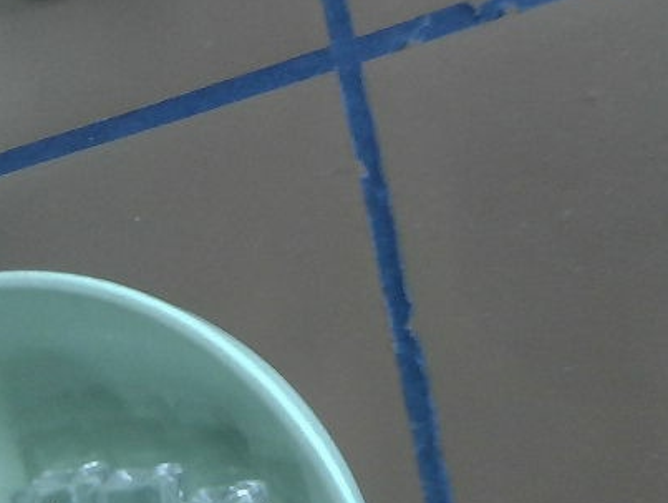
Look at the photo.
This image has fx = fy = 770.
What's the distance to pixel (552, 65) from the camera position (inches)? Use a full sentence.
The estimated depth of pixel (552, 65) from the camera is 10.5 in.
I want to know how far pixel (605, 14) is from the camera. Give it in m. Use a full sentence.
Relative to the camera, pixel (605, 14) sits at a depth of 0.262 m.
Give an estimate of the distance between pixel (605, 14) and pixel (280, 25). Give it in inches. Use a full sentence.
The distance from pixel (605, 14) to pixel (280, 25) is 4.7 in.
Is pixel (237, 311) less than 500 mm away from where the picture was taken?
Yes.
